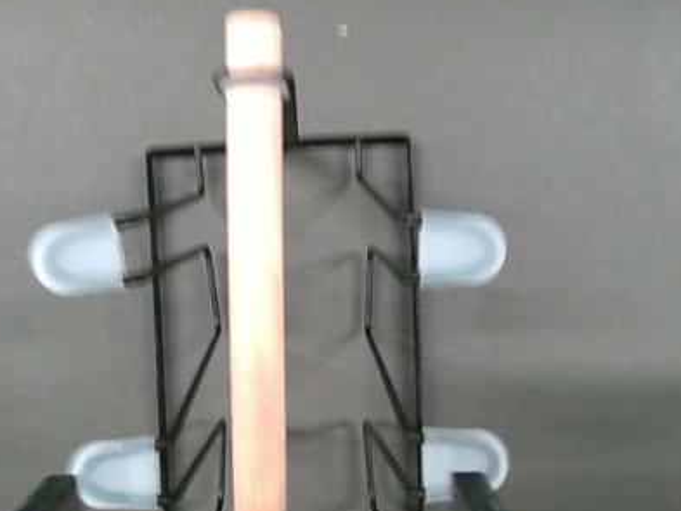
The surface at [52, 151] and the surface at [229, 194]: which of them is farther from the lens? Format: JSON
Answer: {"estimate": "surface at [52, 151]"}
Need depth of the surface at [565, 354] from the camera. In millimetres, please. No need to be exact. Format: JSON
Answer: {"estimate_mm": 352}
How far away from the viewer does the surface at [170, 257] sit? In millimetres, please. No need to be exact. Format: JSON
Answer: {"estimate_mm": 341}
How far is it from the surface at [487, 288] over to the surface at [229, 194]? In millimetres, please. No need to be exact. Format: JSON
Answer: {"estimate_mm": 214}
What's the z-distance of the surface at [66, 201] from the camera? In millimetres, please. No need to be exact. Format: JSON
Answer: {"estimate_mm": 337}
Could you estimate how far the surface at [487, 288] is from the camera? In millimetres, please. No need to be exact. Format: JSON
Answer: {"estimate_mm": 349}
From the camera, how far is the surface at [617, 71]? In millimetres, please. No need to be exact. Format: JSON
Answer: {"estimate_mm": 349}
